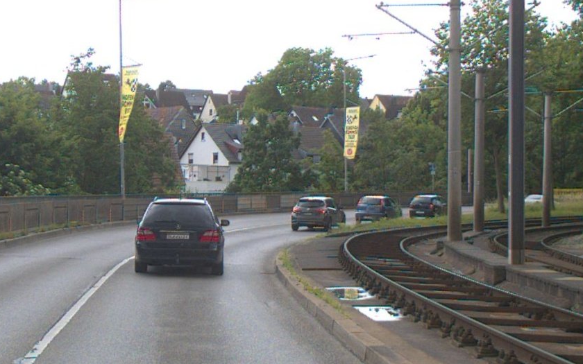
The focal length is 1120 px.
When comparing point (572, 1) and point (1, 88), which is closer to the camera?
point (572, 1)

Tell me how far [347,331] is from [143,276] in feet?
32.9

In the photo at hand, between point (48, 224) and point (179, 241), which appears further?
point (48, 224)

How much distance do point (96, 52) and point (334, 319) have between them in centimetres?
5275

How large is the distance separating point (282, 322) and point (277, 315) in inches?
32.8

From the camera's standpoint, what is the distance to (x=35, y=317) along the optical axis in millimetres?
14016

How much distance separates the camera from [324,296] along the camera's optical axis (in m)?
15.9

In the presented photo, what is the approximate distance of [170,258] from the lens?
69.2 feet

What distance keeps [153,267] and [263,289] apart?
3.48 m

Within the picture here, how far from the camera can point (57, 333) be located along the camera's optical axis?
12392 millimetres

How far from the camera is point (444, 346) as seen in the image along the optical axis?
1119 centimetres

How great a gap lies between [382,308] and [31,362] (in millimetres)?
6105

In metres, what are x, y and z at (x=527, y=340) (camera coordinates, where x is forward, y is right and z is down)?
(10.84, 2.23, 1.43)

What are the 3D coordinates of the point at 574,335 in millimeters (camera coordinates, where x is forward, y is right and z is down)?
(12277, 3006, 1567)

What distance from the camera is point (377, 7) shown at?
33.0m

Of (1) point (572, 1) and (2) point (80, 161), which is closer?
(1) point (572, 1)

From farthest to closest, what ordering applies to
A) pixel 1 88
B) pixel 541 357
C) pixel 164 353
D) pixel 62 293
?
pixel 1 88, pixel 62 293, pixel 164 353, pixel 541 357

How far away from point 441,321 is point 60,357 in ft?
14.6

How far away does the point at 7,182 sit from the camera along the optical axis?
52391mm

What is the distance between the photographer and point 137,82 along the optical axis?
53.5 m

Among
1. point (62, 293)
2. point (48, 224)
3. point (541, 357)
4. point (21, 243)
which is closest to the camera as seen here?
point (541, 357)

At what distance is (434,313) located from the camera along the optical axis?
43.1 ft

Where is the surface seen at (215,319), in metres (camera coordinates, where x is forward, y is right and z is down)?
(14.28, -0.97, 1.68)
